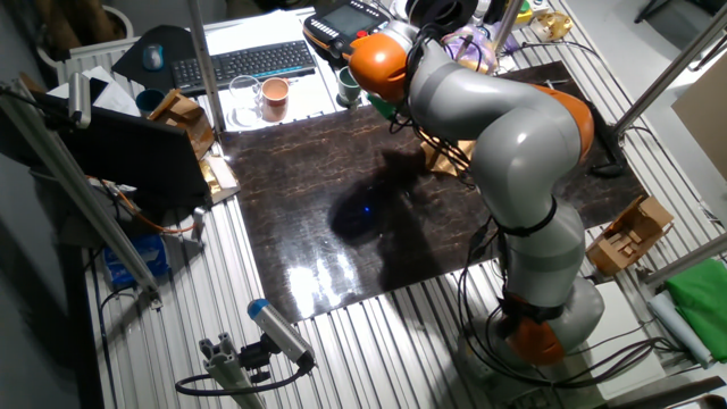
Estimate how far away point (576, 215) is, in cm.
87.8
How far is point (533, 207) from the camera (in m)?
0.806
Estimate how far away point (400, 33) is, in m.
1.046
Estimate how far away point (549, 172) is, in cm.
78.2
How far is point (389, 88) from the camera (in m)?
1.053
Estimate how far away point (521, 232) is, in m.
0.853
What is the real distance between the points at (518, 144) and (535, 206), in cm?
10.7
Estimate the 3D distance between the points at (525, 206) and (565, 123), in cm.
13.9
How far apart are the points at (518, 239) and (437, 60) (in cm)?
35.6
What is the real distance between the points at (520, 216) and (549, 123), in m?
0.150
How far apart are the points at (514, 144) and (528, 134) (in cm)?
2.8
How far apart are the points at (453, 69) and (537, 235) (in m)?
0.326
